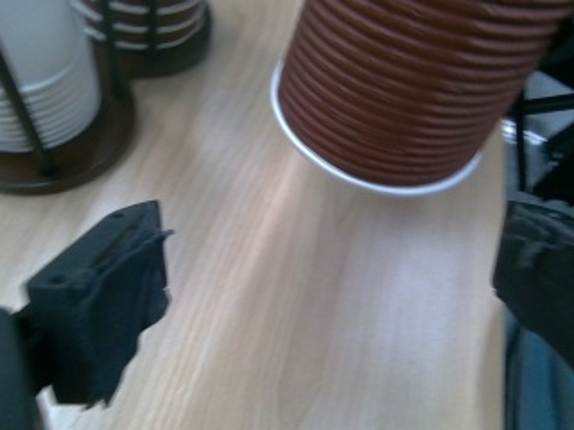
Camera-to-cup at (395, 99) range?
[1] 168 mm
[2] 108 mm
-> [2] 108 mm
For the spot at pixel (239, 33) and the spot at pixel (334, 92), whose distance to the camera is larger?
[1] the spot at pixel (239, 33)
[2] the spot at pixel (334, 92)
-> [1] the spot at pixel (239, 33)
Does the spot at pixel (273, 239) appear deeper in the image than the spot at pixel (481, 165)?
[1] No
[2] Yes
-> [1] No
